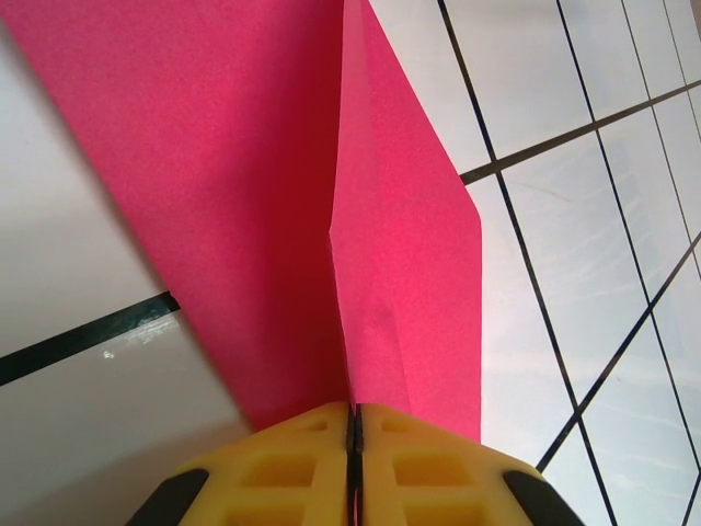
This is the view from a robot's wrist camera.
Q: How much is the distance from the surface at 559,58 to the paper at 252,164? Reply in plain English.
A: Roughly 7.0 inches.
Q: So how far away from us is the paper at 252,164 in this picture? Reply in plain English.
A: Roughly 3.6 inches from the viewpoint.
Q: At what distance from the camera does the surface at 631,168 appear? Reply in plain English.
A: Around 9.4 inches.
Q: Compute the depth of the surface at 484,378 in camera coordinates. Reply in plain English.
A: 5.3 inches from the camera.
